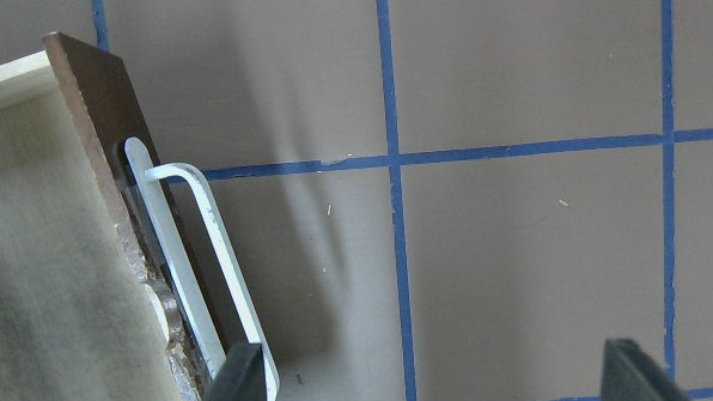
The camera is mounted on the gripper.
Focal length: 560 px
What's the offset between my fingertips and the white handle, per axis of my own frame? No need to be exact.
16 cm to the left; 3 cm up; 17 cm forward

